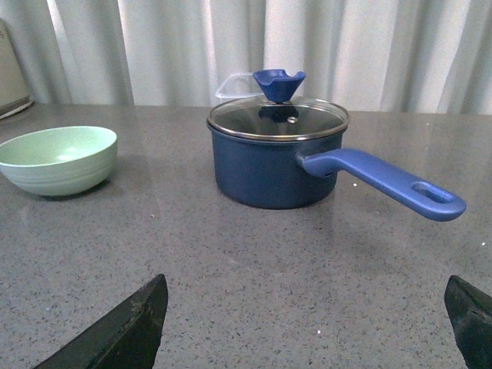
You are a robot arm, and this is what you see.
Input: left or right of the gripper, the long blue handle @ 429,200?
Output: right
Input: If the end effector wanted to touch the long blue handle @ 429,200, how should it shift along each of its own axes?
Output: right: 3.8 inches, down: 1.5 inches, forward: 4.7 inches
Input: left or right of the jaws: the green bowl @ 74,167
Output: left
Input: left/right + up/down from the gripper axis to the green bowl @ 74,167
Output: left: 9.1 inches, down: 3.1 inches
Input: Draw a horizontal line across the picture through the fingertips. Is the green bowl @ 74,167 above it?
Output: yes
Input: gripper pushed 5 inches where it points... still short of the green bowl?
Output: yes
